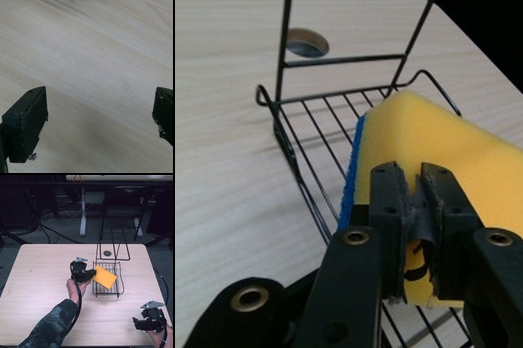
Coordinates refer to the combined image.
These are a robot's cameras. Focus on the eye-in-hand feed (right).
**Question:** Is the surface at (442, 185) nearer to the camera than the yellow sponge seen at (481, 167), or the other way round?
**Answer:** surface at (442, 185)

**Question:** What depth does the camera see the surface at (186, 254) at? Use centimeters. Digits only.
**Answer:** 19.3

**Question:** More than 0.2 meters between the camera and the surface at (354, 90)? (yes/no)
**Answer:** Yes

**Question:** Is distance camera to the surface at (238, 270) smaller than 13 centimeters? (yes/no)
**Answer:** No

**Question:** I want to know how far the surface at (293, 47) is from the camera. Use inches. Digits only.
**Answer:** 12.8

